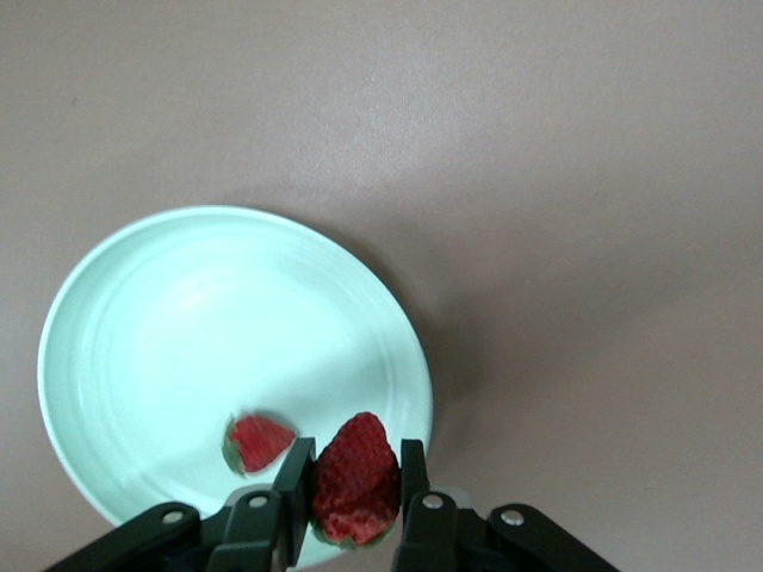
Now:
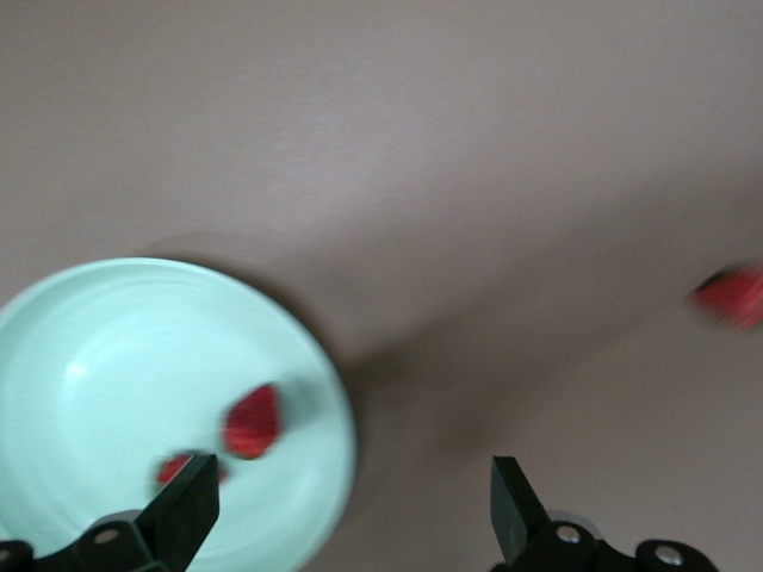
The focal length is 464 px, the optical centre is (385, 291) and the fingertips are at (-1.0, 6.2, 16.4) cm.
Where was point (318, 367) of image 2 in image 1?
[404, 339]
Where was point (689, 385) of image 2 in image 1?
out of view
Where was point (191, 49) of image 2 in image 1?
out of view
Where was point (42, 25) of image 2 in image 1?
out of view
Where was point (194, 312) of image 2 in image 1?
[276, 268]
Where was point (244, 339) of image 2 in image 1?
[327, 300]
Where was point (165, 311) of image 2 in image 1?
[244, 265]
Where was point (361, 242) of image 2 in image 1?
[451, 200]
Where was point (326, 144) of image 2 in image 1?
[416, 92]
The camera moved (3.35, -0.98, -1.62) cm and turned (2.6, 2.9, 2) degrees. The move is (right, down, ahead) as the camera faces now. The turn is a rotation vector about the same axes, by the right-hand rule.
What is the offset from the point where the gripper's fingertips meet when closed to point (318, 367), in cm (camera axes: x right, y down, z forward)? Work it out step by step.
Match in image 1: (404, 339)
Lens distortion: small
Without the rotation = (404, 339) rotated by (-2.6, -2.9, -2) degrees = (383, 360)
Disparity in x = 383 - 318 = 65 px
Pixels from centre = 383 - 385 = -2 px
Depth = (focal length * move right - pixels from centre * move ahead) / disparity = (464 * 3.35 - (-2) * (-1.62)) / 65 = (1554.4 - 3.24) / 65 = 1551.16 / 65 = 23.9 cm
Right of the camera = (x - centre x) * depth / focal length = (318 - 385) * 23.9 / 464 = -3.5 cm
Down from the camera = (y - centre y) * depth / focal length = (367 - 291) * 23.9 / 464 = 3.9 cm
From the fingertips = (right, down, depth) - fingertips = (-3.5, 3.9, 23.9) - (-1.0, 6.2, 16.4) = (-2.5, -2.3, 7.5) cm
Would the fingertips close on that exact spot? no
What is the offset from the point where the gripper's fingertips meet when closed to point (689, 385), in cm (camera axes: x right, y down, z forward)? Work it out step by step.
Match in image 1: out of view, so can't triangulate
Estimated depth: about 25.9 cm
Right of the camera: about 17.2 cm
Down from the camera: about 5.3 cm
From the fingertips = (right, down, depth) - fingertips = (17.2, 5.3, 25.9) - (-1.0, 6.2, 16.4) = (18.2, -0.9, 9.5) cm
Would the fingertips close on that exact spot? no
